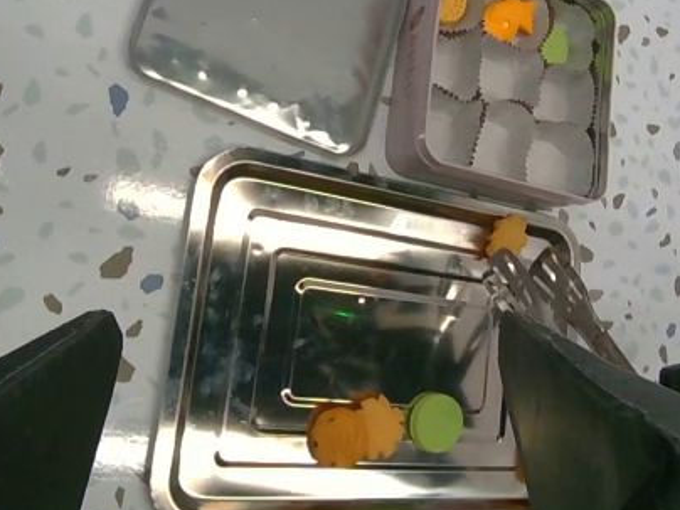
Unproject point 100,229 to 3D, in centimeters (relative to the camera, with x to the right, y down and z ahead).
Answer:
(-15.4, -1.6, 42.1)

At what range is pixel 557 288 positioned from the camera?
558 mm

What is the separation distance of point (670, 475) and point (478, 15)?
1.705 feet

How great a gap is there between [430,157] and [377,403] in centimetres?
18.3

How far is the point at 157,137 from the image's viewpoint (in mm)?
438

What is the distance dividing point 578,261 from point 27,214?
0.442 metres

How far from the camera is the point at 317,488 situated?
47.8 cm

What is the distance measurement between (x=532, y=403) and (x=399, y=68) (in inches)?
16.90

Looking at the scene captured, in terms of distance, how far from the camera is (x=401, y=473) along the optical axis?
50.7 cm

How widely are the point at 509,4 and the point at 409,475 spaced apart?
0.394m

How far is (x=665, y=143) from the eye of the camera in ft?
2.154

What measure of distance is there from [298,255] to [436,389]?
0.157 metres

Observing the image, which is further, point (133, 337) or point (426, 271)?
point (426, 271)

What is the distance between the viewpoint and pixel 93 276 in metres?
0.418

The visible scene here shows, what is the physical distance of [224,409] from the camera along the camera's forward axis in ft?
1.478

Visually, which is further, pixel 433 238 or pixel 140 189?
pixel 433 238

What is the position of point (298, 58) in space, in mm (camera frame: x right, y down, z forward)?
(-31, -148, 486)

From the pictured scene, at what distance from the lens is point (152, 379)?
1.415 feet

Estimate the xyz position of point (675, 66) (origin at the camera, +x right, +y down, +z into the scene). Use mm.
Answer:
(352, -197, 671)

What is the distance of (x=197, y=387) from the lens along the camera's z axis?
443 mm

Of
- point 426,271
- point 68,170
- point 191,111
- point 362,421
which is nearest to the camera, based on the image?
point 68,170

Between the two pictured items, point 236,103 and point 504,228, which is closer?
point 236,103

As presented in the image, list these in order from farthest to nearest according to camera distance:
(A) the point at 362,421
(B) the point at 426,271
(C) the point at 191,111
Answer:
(B) the point at 426,271
(A) the point at 362,421
(C) the point at 191,111
